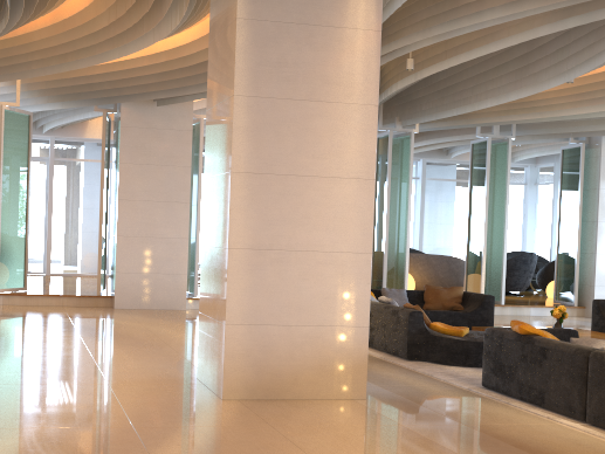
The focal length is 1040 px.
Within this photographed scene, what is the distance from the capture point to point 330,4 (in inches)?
343

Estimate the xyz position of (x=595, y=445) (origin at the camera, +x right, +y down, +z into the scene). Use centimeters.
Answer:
(203, 152, 722)

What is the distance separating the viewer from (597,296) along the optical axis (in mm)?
20199

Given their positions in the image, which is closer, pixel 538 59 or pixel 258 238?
pixel 258 238

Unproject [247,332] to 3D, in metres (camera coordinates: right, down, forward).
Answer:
(-0.46, 0.88, 8.53)

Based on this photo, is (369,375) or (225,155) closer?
(225,155)

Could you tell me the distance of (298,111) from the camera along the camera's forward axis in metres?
8.65

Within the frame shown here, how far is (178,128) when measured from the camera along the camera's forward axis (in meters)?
18.0

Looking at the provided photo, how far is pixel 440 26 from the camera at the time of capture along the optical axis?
10.8 metres

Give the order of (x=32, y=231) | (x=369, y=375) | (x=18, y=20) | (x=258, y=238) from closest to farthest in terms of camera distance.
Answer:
(x=258, y=238)
(x=369, y=375)
(x=18, y=20)
(x=32, y=231)

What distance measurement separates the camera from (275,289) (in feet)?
28.2

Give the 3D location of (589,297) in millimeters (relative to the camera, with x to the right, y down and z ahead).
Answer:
(5586, 1388, 20358)

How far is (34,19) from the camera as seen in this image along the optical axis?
12.4m

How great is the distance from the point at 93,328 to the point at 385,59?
537 cm

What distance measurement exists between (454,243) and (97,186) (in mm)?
9483

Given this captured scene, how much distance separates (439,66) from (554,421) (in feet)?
20.2

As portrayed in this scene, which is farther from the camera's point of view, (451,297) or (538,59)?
(451,297)

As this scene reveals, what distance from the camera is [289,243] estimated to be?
863 cm

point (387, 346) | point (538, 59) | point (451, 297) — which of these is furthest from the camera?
point (451, 297)

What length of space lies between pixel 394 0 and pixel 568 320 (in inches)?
440

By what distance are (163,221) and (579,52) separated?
8024mm

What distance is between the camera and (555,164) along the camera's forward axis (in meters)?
26.8

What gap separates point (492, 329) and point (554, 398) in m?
1.32
